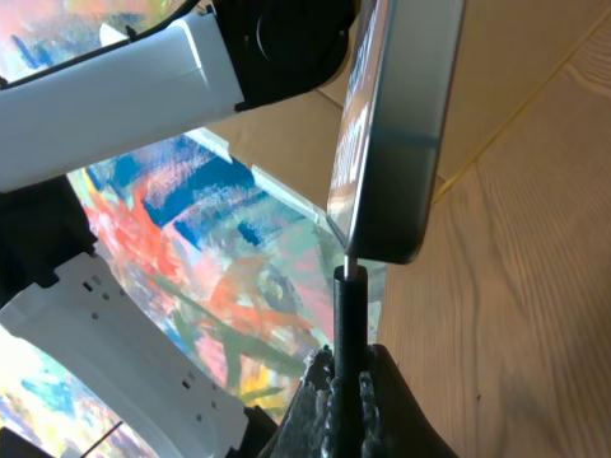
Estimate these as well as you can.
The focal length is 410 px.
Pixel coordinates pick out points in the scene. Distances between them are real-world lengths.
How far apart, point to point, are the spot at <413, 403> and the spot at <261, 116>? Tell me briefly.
About 29.8 inches.
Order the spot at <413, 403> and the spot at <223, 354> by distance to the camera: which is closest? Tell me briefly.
Going with the spot at <413, 403>.
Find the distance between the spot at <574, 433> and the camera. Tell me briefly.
It's roughly 9.6 inches from the lens.
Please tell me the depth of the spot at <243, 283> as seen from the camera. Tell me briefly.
About 38.1 inches from the camera.
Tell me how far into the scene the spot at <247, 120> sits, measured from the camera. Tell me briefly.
31.0 inches, roughly.
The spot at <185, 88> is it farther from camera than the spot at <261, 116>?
Nope
